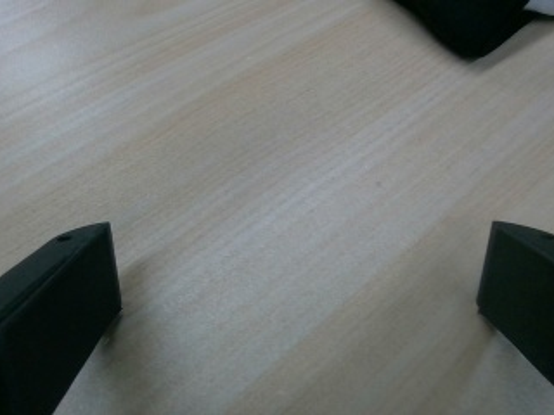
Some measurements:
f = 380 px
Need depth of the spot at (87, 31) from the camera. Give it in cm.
14.8 cm
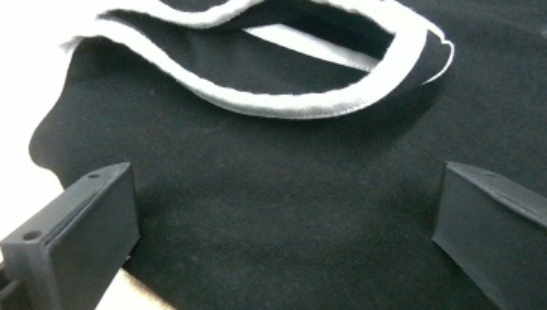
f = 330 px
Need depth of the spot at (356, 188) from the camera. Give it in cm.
10.1 cm
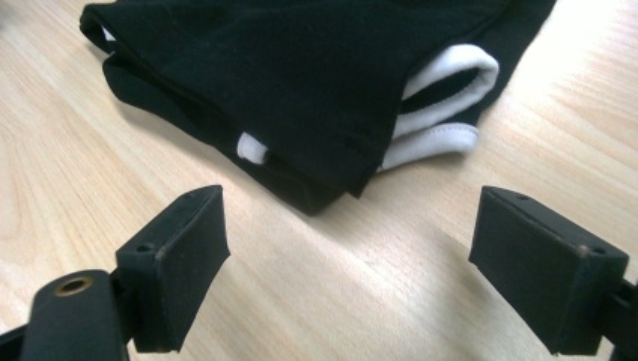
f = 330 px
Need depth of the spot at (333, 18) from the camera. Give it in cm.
11.2 cm
